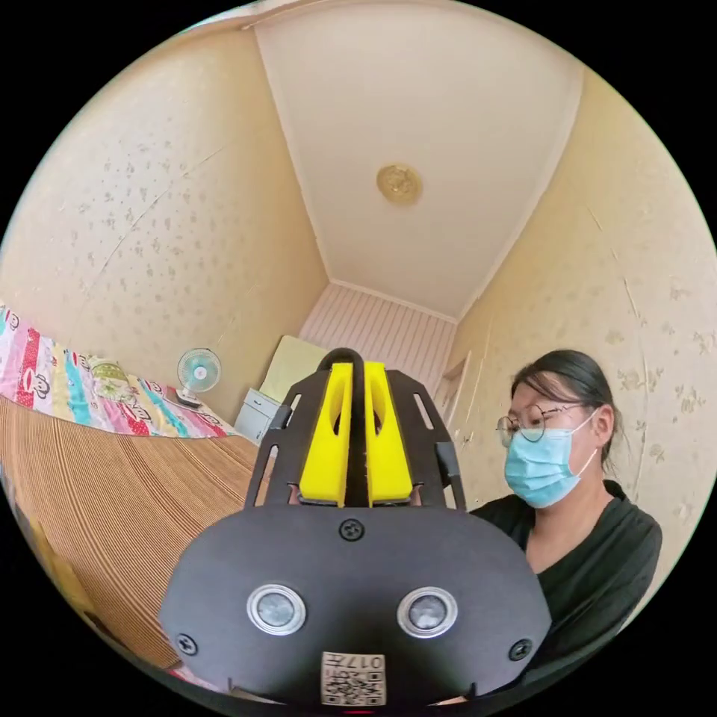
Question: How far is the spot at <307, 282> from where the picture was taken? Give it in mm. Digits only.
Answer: 2699

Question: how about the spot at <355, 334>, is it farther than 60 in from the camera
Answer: yes

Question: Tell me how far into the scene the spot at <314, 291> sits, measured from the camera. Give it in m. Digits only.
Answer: 2.940

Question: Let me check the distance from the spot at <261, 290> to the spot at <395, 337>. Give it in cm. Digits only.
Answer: 189.8

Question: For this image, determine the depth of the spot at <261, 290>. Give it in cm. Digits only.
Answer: 203.1

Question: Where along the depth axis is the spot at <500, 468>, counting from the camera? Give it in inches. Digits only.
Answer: 31.5

